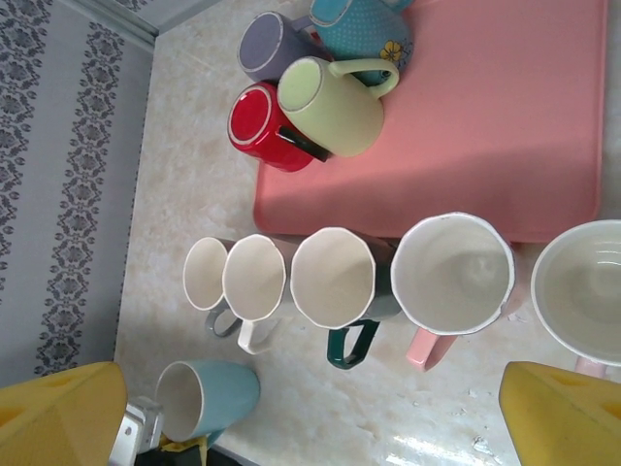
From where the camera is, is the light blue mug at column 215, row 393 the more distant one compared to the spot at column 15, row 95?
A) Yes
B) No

B

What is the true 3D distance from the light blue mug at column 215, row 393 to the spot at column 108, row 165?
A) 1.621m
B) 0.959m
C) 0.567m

C

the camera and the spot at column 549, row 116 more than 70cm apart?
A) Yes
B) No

B

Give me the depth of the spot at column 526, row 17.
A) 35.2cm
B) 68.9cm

A

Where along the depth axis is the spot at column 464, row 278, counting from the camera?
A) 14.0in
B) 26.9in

A

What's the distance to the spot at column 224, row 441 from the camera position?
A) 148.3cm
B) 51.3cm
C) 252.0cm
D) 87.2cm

B

